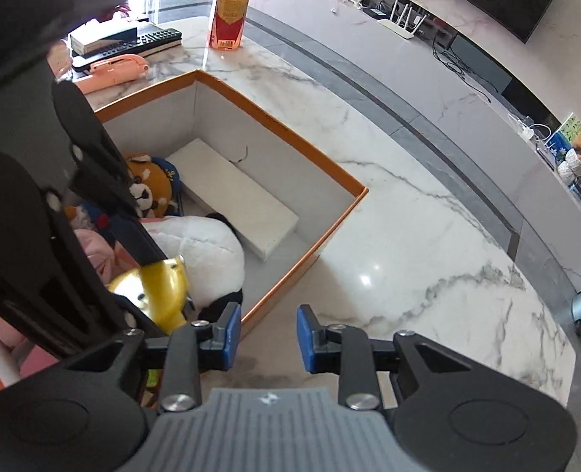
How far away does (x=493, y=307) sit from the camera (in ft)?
1.302

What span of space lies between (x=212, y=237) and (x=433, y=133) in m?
1.535

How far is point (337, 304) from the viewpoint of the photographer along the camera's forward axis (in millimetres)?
327

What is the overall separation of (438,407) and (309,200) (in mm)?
264

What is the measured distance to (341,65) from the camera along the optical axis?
1547 mm

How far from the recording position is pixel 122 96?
40.0 centimetres

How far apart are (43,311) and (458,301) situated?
43.8 centimetres

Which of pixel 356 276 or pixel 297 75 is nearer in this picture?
pixel 356 276

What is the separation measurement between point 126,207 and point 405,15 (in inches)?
74.07

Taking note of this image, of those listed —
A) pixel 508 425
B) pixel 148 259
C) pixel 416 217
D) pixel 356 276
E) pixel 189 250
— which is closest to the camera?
pixel 508 425

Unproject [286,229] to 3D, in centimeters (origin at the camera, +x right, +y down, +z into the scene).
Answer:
(-0.4, -0.7, 31.6)

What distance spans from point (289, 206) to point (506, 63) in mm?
1694

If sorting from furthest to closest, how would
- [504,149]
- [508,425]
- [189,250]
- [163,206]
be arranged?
[504,149]
[163,206]
[189,250]
[508,425]

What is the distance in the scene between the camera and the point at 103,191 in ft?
0.469

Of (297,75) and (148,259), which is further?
(297,75)

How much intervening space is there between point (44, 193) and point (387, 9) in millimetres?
1983

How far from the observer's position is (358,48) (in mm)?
1515

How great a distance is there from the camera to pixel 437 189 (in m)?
0.494

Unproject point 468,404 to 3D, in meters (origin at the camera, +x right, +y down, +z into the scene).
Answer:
(0.038, 0.035, 0.052)

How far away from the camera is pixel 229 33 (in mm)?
511

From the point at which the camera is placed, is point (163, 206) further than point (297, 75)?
No

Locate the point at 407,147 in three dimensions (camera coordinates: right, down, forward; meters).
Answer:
(0.517, -0.388, 1.285)

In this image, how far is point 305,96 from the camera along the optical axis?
1.704ft
